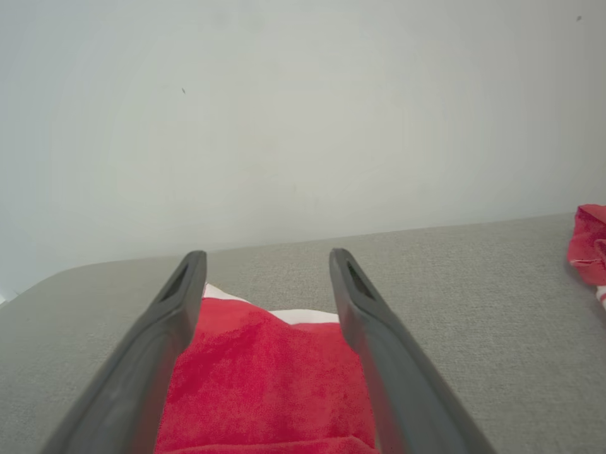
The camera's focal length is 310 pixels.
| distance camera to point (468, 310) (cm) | 25.6 |
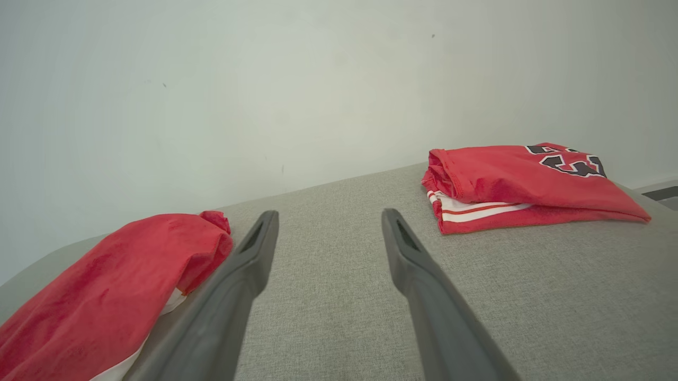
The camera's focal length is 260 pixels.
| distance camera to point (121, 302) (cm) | 22.3 |
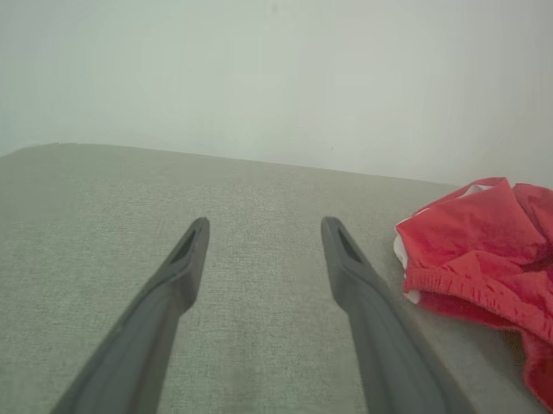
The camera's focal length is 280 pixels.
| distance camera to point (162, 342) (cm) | 6.5 |
